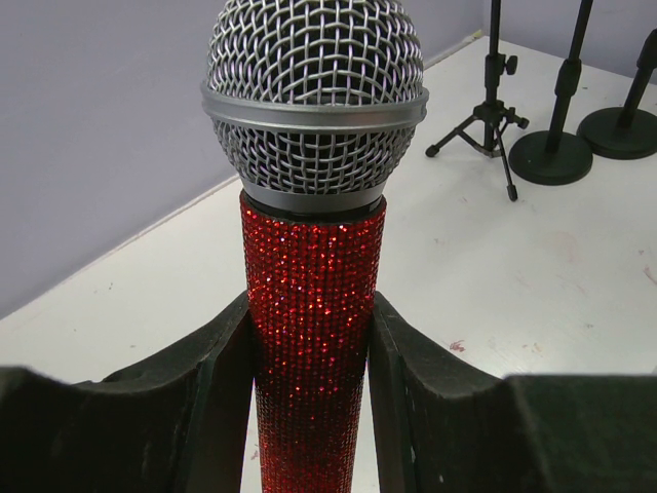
camera to pixel <248, 311> distance pls
Answer in millimetres. Leave out the unit.
119
how far is the red microphone @ <313, 258> from pixel <248, 311> in real life
Answer in millimetres. Leave out the unit.
31
If you stretched a string from pixel <242, 71> straight to pixel <368, 62>, how long would it be (millimetres)? Leave out the unit.
25
distance camera the red microphone @ <313, 258>
Answer in millimetres. Leave out the unit.
101
